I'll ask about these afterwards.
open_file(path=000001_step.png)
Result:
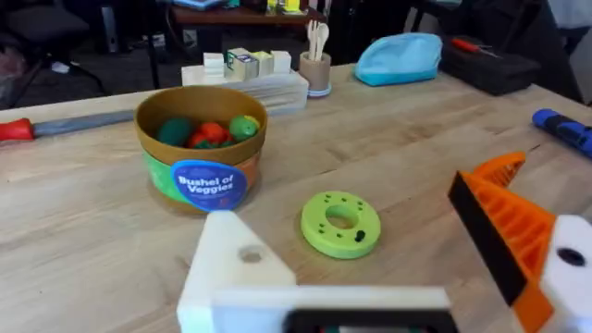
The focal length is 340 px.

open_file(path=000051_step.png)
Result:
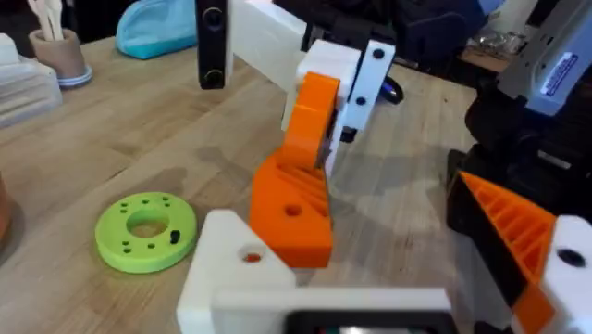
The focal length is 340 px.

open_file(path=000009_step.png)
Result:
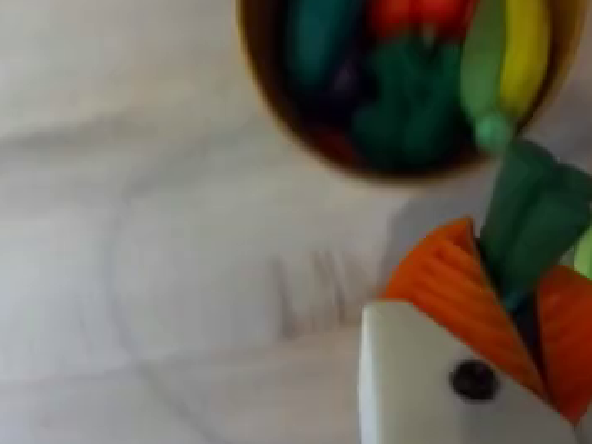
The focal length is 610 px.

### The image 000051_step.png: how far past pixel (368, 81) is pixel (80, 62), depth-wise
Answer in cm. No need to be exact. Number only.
28

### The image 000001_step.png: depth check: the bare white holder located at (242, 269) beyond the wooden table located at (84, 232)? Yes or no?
no

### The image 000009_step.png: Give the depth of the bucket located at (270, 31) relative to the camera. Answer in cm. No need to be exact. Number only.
27

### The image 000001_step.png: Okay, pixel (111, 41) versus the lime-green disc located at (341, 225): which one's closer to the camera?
lime-green disc located at (341, 225)

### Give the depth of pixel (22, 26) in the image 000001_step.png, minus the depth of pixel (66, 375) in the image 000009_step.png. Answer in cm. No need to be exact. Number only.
149

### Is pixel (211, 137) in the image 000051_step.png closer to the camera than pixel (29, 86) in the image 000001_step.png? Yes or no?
yes

